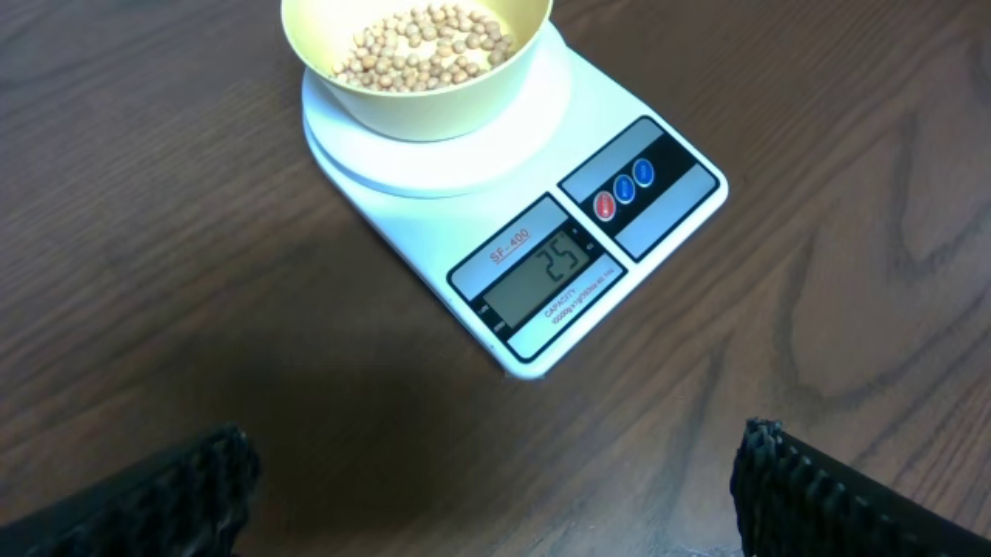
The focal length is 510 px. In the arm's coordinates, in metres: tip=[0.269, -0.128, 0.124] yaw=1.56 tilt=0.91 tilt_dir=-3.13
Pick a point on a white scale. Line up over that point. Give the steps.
White scale: pixel (511, 232)
Where the gripper would land: (504, 494)
Offset right in the image ≈ 0.003 m
Offset up in the image ≈ 0.113 m
Image right, in the arm's axes = (cos(yaw), sin(yaw)) = (cos(1.56), sin(1.56)) = (0.011, 1.000)
Image up, in the arm's axes = (-sin(yaw), cos(yaw)) = (-1.000, 0.011)
Move = offset right * image right + offset up * image up = 0.003 * (0.011, 1.000) + 0.113 * (-1.000, 0.011) = (-0.113, 0.004) m
Target = tip + move = (0.269, -0.128) + (-0.113, 0.004) = (0.156, -0.124) m
Distance to move = sqrt((-0.113)^2 + 0.004^2) = 0.113 m
Lined up already (within 0.02 m)? 0.113 >= 0.02, so no
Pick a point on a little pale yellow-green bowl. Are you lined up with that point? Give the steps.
Little pale yellow-green bowl: pixel (418, 105)
Where the gripper would land: (504, 494)
Offset right in the image ≈ -0.036 m
Offset up in the image ≈ 0.145 m
Image right, in the arm's axes = (cos(yaw), sin(yaw)) = (cos(1.56), sin(1.56)) = (0.011, 1.000)
Image up, in the arm's axes = (-sin(yaw), cos(yaw)) = (-1.000, 0.011)
Move = offset right * image right + offset up * image up = -0.036 * (0.011, 1.000) + 0.145 * (-1.000, 0.011) = (-0.145, -0.034) m
Target = tip + move = (0.269, -0.128) + (-0.145, -0.034) = (0.124, -0.162) m
Distance to move = sqrt((-0.145)^2 + (-0.034)^2) = 0.149 m
Lined up (within 0.02 m)? 0.149 >= 0.02, so no
